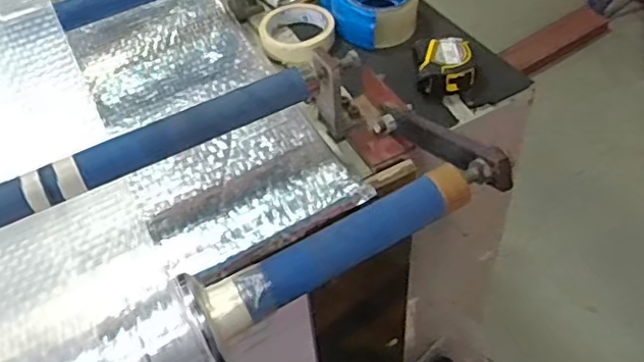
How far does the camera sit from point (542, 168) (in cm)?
164.8

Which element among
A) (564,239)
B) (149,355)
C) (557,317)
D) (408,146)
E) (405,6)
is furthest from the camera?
(564,239)

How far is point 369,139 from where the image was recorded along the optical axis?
66.1cm

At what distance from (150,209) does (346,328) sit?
39.7 cm

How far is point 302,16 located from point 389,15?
4.83 inches

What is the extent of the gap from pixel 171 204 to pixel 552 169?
1.263 m

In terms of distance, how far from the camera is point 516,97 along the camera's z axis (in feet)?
2.277

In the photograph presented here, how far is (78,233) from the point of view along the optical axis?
1.957ft

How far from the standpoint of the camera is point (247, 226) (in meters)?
0.607

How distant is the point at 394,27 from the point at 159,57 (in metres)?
0.300

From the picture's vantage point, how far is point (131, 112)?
72.1 centimetres

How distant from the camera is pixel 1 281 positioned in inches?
21.34

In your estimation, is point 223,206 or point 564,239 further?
point 564,239

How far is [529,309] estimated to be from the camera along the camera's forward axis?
130.9 centimetres

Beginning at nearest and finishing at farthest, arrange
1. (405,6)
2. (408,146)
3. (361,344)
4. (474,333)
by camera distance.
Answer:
1. (408,146)
2. (405,6)
3. (361,344)
4. (474,333)

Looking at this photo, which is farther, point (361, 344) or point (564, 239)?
point (564, 239)

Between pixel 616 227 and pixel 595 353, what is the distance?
1.485 feet

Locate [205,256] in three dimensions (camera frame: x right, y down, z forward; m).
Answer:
(-0.109, 0.069, 0.590)

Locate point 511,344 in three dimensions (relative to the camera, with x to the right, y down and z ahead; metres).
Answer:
(0.388, 0.333, 1.343)

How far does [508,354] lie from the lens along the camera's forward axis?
1345 millimetres

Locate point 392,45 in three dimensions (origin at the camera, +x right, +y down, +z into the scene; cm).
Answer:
(8.8, -16.9, 77.0)

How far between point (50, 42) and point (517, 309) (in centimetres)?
104.2

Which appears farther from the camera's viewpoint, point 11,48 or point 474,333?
point 474,333
